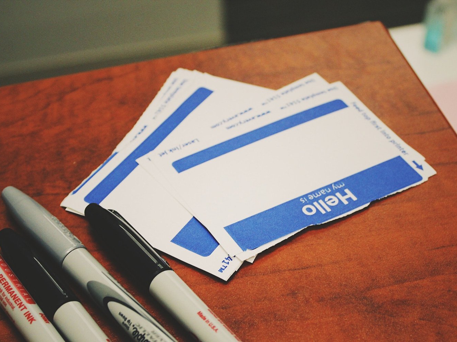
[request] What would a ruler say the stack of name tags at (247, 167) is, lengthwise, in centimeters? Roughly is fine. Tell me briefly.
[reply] close to 18 cm
